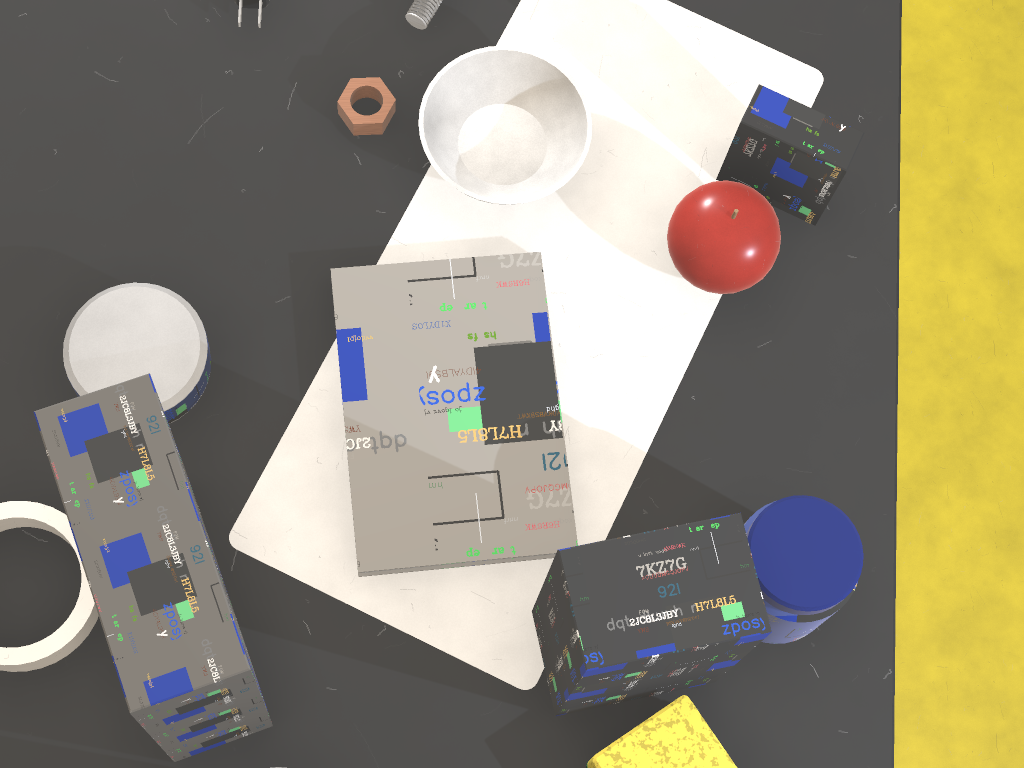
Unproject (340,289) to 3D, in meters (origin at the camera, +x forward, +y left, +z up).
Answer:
(1.154, 0.106, 0.058)

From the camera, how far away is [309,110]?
3.952ft

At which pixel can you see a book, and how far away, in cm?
[451, 414], 113.5 cm

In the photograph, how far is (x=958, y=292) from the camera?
84.48 inches

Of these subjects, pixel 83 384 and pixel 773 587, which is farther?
pixel 83 384

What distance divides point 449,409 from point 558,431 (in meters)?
0.067

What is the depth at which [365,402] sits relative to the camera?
1.133m

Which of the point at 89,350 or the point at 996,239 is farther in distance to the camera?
the point at 996,239

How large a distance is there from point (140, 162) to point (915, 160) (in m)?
1.237

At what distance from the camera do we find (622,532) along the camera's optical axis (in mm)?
1134

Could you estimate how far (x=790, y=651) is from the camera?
3.672 feet

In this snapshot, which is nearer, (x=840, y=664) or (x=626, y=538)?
(x=626, y=538)

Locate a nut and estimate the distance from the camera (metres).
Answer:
(366, 91), 1.202 metres

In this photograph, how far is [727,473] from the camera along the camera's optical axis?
115.0 cm

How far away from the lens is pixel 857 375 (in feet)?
3.856

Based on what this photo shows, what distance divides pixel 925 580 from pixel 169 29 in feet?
3.780

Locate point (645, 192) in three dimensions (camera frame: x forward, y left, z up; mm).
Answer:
(1203, -86, 123)

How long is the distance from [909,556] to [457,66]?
105.4 cm

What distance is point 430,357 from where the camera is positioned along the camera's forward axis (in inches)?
45.06
